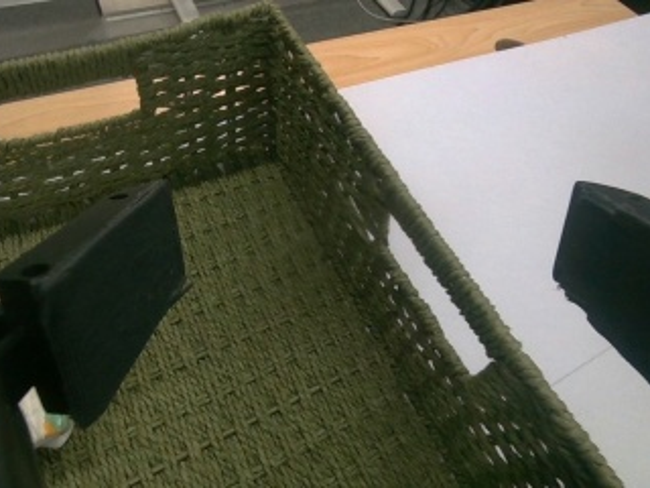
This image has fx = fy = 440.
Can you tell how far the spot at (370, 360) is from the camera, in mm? 263 mm
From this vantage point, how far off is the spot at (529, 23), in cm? 56.1 cm
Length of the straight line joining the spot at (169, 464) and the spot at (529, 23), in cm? 62.4 cm
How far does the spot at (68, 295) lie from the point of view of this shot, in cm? 6.4 cm
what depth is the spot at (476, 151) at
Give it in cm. 38.3 cm
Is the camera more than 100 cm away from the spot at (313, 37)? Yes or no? yes
